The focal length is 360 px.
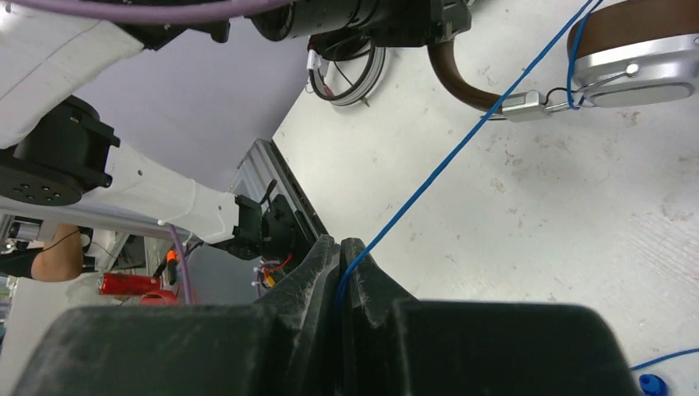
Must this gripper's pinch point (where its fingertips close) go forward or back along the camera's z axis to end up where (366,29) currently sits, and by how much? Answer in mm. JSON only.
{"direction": "forward", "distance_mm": 141}

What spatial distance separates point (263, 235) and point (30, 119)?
35.4 cm

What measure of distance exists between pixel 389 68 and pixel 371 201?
0.725 ft

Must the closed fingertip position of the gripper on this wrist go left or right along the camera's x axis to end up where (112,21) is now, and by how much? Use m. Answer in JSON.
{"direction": "left", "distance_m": 0.119}

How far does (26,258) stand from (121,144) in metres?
1.22

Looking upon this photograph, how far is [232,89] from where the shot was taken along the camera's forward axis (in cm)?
72.5

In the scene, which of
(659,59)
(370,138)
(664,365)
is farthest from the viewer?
(370,138)

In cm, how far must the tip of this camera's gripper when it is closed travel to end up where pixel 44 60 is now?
21.8

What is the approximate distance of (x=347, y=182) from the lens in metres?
0.58

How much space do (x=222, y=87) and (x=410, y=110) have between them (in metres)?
0.40

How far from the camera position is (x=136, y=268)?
54.41 inches

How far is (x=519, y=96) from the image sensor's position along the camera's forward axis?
0.26 m

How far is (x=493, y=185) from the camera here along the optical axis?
40.9 centimetres

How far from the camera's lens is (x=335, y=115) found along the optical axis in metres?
0.65

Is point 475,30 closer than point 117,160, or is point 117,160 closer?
point 117,160

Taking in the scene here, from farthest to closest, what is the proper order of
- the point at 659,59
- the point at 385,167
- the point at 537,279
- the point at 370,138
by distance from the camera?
the point at 370,138 > the point at 385,167 > the point at 537,279 > the point at 659,59

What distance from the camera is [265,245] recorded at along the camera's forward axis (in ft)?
1.88

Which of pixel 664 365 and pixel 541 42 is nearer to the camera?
pixel 664 365

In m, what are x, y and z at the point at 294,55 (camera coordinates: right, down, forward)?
(-0.107, -0.292, 0.735)

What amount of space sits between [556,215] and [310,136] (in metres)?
0.45

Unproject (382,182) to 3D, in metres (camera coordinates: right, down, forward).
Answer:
(0.052, -0.022, 0.529)

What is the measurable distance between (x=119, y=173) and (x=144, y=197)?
4.1 cm

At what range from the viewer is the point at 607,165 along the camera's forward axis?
33.5 cm

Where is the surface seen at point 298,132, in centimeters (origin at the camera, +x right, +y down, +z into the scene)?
(-9.6, -12.9, 71.5)

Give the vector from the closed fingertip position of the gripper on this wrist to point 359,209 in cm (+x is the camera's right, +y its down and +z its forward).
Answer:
(2.3, 0.0, 39.8)

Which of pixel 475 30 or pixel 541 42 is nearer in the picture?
pixel 541 42

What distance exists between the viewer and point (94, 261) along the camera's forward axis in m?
1.37
